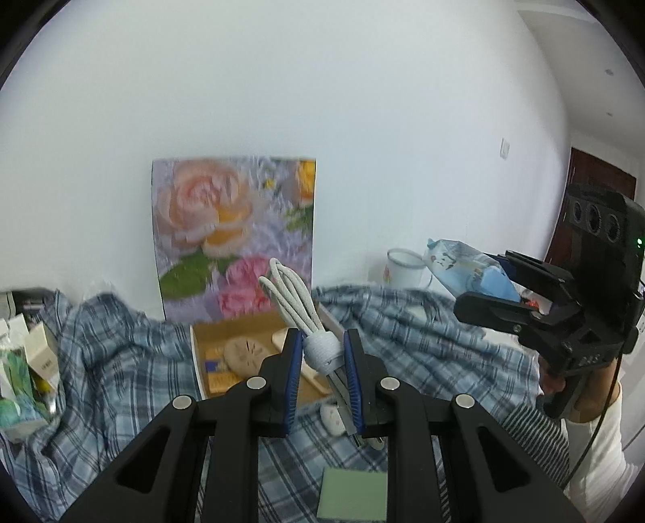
the point at (x=181, y=299) depth: 38.9cm
distance from camera to the point at (x=238, y=235): 41.1cm
estimated depth of the point at (x=235, y=345): 32.7cm
the point at (x=322, y=215) observed depth: 53.2cm
